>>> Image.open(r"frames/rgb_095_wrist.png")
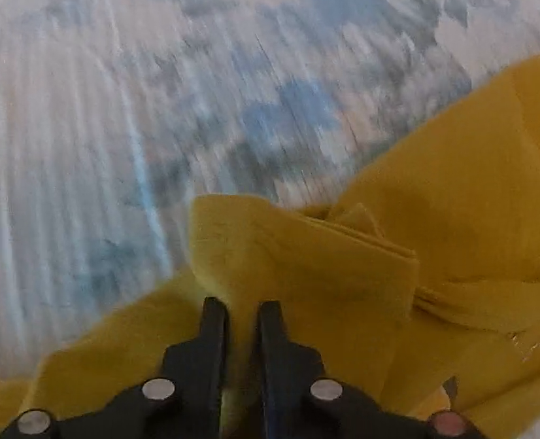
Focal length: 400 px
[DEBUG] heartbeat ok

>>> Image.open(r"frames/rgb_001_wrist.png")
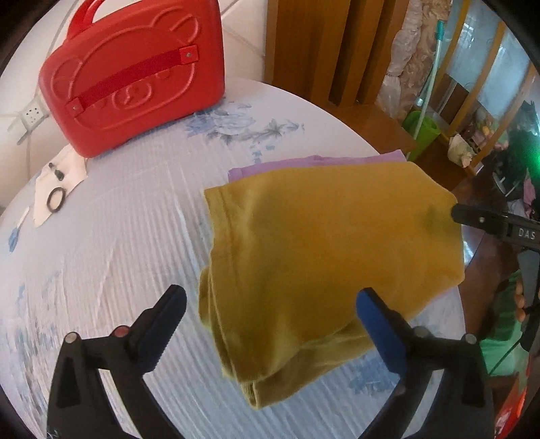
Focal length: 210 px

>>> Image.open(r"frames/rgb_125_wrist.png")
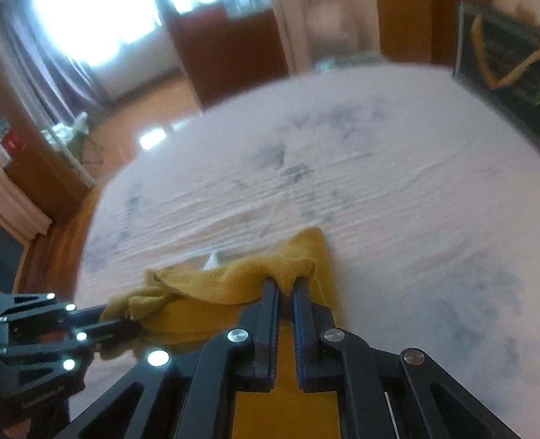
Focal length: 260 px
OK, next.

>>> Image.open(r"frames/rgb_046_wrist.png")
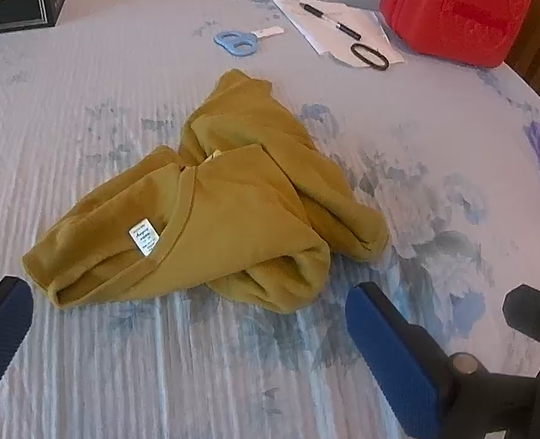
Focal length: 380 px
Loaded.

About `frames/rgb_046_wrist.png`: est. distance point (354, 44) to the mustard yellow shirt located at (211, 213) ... 45.9 cm
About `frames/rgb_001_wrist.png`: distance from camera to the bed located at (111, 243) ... 21.3 cm
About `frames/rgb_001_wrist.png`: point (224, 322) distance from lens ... 11.9 cm
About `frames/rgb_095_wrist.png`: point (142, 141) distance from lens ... 18.5 cm
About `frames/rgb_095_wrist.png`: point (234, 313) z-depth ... 11.7 cm
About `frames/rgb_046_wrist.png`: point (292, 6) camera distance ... 64.3 cm
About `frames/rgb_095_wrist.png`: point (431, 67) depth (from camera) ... 23.4 cm
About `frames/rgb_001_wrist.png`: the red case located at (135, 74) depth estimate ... 18.5 cm
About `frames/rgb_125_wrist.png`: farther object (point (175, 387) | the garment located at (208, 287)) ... the garment located at (208, 287)
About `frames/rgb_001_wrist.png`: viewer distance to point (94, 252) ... 20.6 cm
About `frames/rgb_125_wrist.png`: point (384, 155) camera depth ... 30.6 cm
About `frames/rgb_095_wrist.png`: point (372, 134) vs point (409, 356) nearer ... point (409, 356)
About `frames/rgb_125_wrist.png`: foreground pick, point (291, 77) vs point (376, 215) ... point (376, 215)
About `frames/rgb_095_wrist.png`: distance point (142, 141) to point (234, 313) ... 10.7 cm
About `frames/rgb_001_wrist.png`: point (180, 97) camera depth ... 26.0 cm
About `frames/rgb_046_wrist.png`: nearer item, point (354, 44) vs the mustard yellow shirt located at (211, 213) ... the mustard yellow shirt located at (211, 213)
